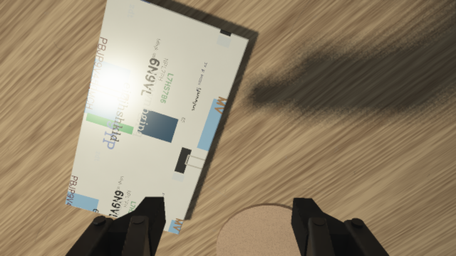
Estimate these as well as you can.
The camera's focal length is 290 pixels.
I want to point straight at the box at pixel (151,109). In my camera view, up or down? -> up
Distance the end effector must still advance to draw even with the coaster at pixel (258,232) (metres)? Leave out the unit. -> 0.129
Is the gripper going to be short of the spot at pixel (201,213) even after moving 0.2 m in the direction it points? Yes or no? -> no
How far apart sideways are the gripper tips and the box, and in what direction (metres)? Leave out the unit. Positive means right. -> -0.063
